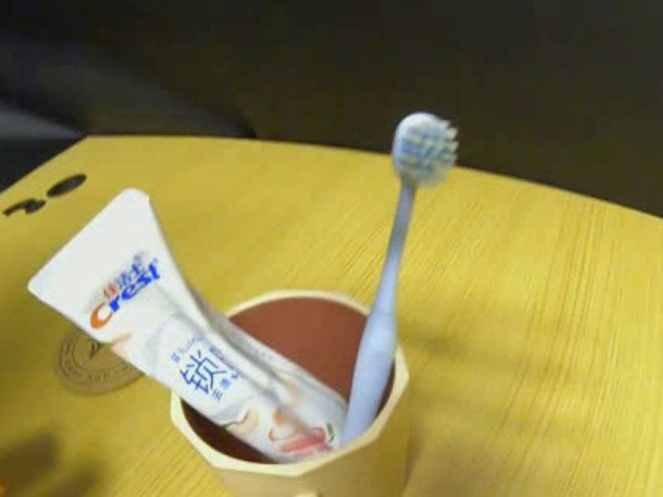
<question>Pixel (20,367) closer than 70 centimeters to the lens? Yes or no?</question>
<answer>Yes.</answer>
<question>Give me the range from the camera to pixel (233,266). (Unit: centimetres)</question>
<answer>~37.0 centimeters.</answer>
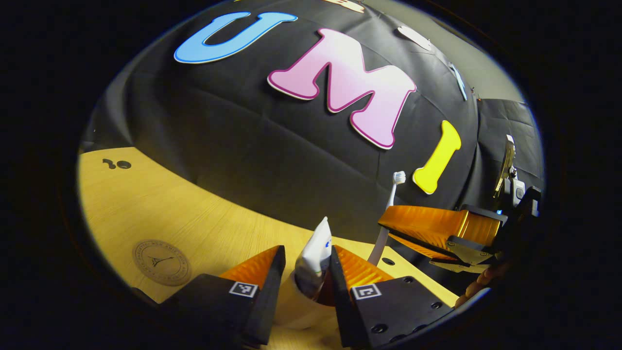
<question>Pixel (229,187) closer than 70 centimeters to the lens? Yes or no?</question>
<answer>Yes.</answer>
<question>Give me the range from the camera to pixel (360,157). (Unit: centimetres)</question>
<answer>~37.2 centimeters.</answer>
